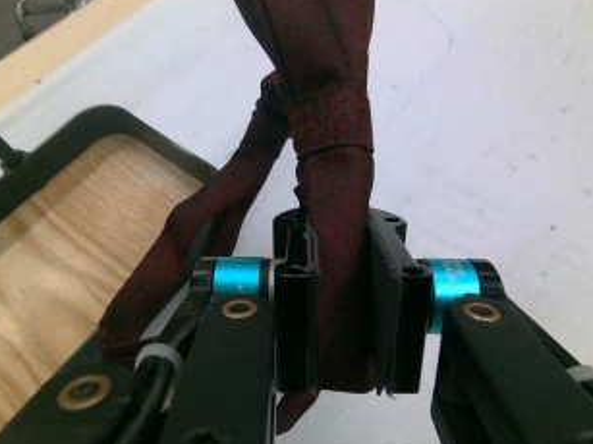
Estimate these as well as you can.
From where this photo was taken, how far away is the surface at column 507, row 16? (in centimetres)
29 cm

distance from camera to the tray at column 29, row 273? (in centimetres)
20 cm

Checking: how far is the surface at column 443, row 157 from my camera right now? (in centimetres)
23 cm

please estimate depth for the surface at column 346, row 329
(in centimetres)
9 cm

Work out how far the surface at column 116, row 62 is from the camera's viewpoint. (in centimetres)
28 cm

